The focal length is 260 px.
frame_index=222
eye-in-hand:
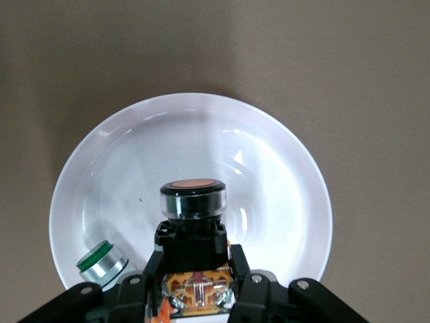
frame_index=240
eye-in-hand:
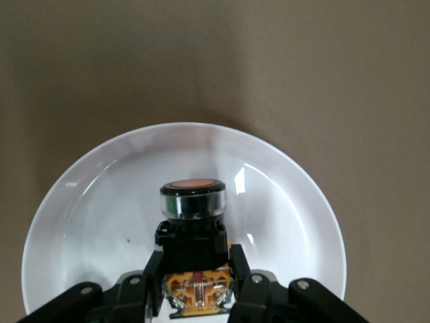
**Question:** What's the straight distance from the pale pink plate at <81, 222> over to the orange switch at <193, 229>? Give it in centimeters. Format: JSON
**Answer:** {"answer_cm": 7.1}

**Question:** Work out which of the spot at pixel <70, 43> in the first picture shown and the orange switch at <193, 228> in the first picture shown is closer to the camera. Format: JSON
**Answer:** {"answer": "orange switch at <193, 228> in the first picture shown"}

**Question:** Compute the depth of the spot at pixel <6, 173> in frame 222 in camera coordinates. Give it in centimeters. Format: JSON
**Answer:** {"answer_cm": 17.5}

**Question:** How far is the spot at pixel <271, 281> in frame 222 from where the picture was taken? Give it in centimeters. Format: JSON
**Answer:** {"answer_cm": 11.9}

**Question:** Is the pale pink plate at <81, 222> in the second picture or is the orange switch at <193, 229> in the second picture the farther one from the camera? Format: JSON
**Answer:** {"answer": "pale pink plate"}

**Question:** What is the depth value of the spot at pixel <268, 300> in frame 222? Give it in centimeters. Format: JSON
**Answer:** {"answer_cm": 10.5}

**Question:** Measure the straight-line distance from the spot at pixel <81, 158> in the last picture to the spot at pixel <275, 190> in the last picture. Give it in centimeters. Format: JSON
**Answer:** {"answer_cm": 10.8}

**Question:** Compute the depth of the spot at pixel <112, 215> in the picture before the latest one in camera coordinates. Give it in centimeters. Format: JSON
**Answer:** {"answer_cm": 17.8}

